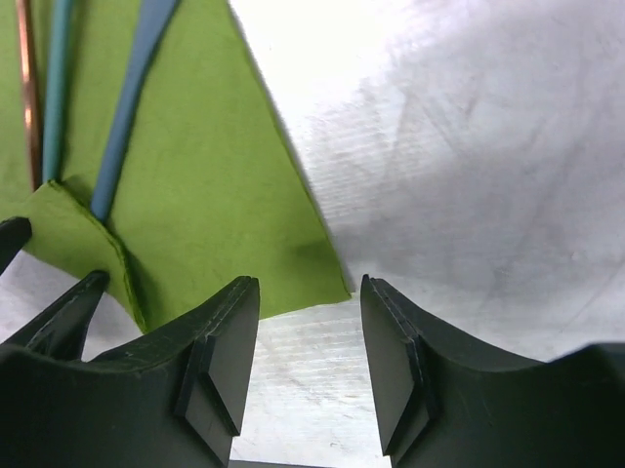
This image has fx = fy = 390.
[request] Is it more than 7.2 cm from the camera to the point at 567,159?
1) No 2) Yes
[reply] 2
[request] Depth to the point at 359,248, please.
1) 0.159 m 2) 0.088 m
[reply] 1
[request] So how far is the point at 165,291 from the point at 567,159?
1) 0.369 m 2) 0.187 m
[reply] 2
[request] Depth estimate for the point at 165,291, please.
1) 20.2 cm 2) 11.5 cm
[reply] 1
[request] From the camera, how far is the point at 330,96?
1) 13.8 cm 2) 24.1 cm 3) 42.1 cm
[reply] 1
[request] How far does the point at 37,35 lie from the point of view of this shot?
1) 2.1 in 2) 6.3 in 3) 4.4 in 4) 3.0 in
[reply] 2
